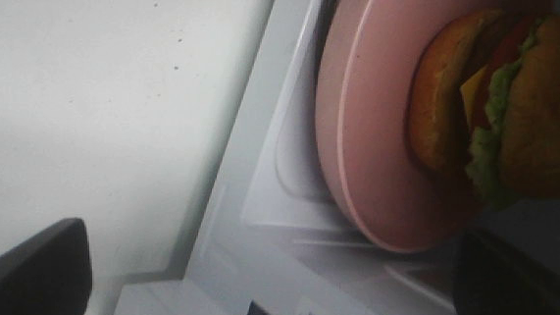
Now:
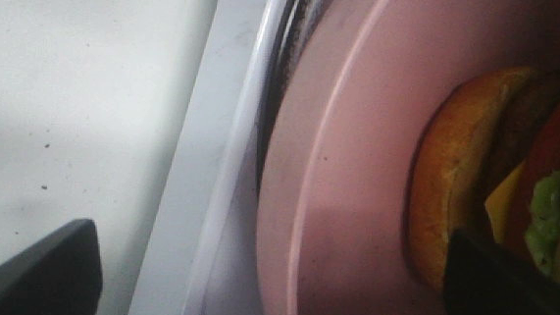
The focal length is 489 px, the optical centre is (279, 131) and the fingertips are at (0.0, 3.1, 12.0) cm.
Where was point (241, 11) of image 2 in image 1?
out of view
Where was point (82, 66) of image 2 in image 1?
out of view
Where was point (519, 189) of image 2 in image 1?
[483, 79]
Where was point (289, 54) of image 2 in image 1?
out of view
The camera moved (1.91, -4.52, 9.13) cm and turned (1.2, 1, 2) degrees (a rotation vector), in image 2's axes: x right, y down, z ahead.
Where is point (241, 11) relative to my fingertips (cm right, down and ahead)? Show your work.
Same point in image 1: out of view, so can't triangulate
Depth ≈ 15.5 cm
Right of the camera = (x − centre x) × depth ÷ focal length = (241 − 279) × 15.5 ÷ 489 = -1.2 cm
Down from the camera = (y − centre y) × depth ÷ focal length = (11 − 131) × 15.5 ÷ 489 = -3.8 cm
Offset = (right, down, depth) − fingertips = (-1.2, -3.8, 15.5) − (0.0, 3.1, 12.0) = (-1.2, -6.9, 3.5) cm
Between the fingers? no
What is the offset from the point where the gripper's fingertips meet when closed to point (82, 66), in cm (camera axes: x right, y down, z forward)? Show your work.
Same point in image 1: out of view, so can't triangulate
Depth ≈ 16.0 cm
Right of the camera = (x − centre x) × depth ÷ focal length = (82 − 279) × 16.0 ÷ 489 = -6.4 cm
Down from the camera = (y − centre y) × depth ÷ focal length = (66 − 131) × 16.0 ÷ 489 = -2.1 cm
Offset = (right, down, depth) − fingertips = (-6.4, -2.1, 16.0) − (0.0, 3.1, 12.0) = (-6.4, -5.2, 4.0) cm
Between the fingers? no
